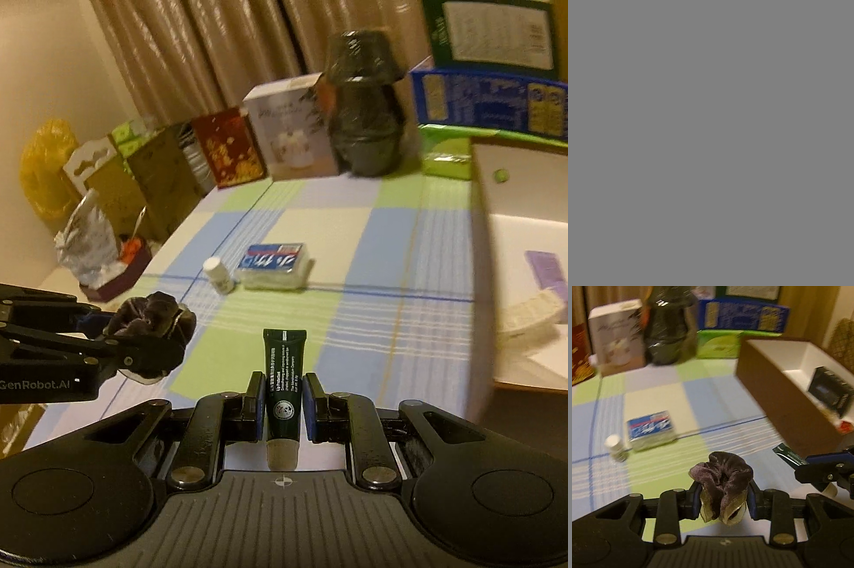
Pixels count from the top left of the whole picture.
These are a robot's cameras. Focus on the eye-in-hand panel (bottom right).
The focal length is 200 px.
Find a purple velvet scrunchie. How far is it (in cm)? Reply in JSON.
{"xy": [722, 474], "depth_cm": 13.9}
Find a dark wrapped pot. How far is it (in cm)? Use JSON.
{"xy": [669, 316], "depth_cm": 43.4}
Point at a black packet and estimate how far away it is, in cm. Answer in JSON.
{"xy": [831, 391], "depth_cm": 45.4}
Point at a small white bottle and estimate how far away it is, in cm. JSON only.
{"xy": [615, 447], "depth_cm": 28.8}
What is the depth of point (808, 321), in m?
0.85
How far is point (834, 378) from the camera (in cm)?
44.5
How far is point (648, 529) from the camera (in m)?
0.24
